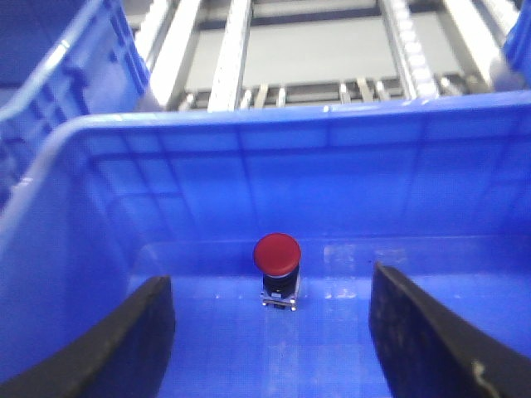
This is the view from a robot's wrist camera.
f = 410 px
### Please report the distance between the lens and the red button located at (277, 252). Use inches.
13.0in

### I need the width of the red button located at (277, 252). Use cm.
3.8cm

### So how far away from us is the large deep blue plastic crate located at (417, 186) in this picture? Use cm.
35.1cm

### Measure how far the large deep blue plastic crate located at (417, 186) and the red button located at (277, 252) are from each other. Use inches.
5.3in

